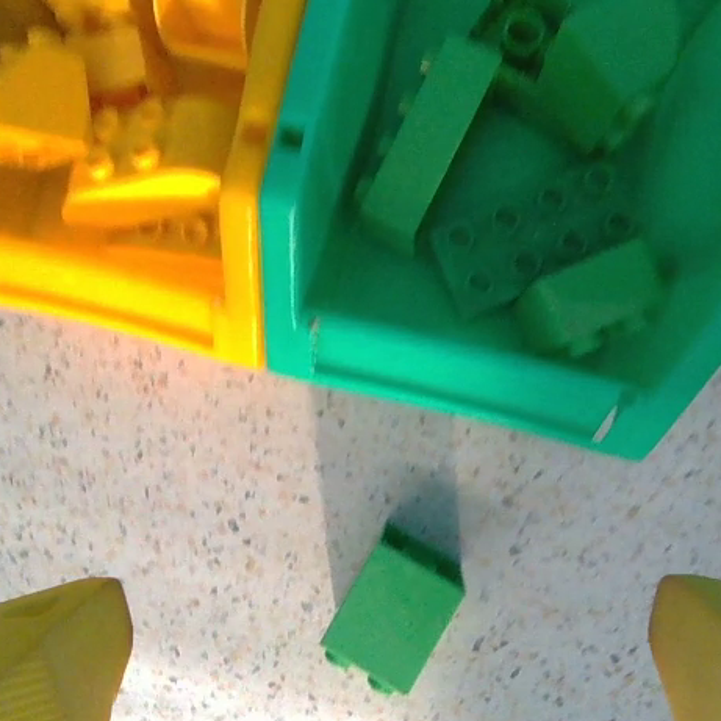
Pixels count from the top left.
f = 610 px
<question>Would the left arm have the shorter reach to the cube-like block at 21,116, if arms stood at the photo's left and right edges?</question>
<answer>yes</answer>
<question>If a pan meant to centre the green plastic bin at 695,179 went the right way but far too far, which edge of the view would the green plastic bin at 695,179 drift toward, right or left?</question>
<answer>left</answer>
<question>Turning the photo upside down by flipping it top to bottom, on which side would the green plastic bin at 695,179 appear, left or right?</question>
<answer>right</answer>
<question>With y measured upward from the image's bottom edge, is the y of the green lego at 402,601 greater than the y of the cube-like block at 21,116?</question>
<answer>no</answer>
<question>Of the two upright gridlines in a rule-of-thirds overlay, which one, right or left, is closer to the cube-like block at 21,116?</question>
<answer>left</answer>
